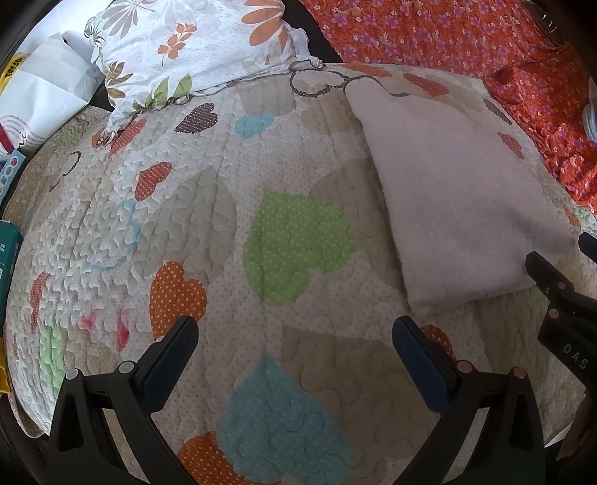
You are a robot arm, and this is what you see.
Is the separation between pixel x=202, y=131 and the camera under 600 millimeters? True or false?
true

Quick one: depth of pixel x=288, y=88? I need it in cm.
27.6 centimeters

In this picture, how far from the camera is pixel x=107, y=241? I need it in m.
0.191 meters

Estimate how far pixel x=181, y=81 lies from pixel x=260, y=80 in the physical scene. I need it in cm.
13.6 centimeters

